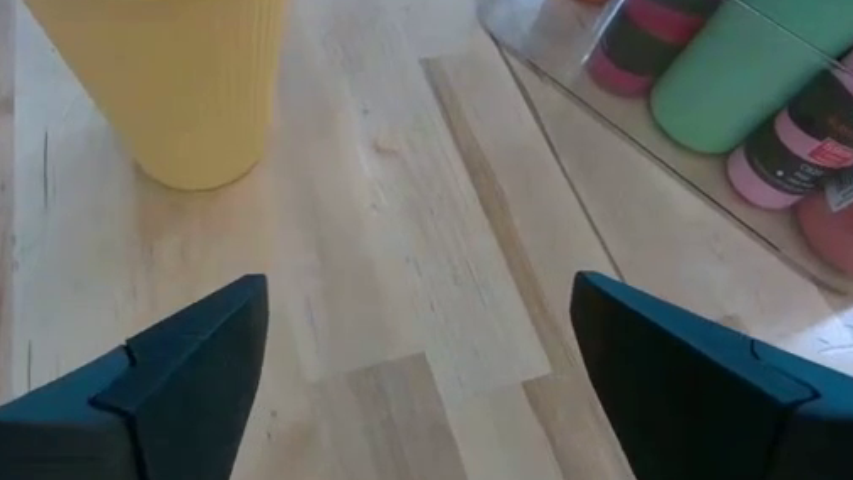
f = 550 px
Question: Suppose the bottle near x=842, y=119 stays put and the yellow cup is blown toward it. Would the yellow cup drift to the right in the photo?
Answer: yes

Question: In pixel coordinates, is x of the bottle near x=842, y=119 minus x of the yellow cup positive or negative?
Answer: positive

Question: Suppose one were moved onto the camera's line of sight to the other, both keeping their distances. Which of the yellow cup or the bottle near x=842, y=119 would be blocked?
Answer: the bottle

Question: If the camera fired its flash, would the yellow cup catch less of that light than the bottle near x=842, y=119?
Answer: no

